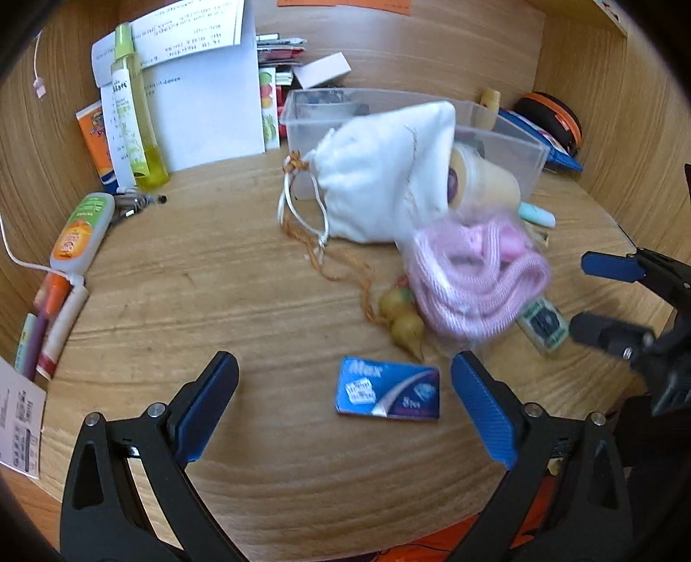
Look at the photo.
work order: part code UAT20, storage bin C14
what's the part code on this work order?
UAT20
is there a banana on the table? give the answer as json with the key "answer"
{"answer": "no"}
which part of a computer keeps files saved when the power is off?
the storage drive
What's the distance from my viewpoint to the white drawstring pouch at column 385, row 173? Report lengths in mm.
The depth is 148 millimetres.
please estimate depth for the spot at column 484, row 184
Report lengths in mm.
Estimated at 156 millimetres.
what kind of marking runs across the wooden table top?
wood grain lines
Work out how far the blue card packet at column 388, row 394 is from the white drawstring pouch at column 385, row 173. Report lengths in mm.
It's about 121 millimetres.
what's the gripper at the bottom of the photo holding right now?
nothing, its jaws are open
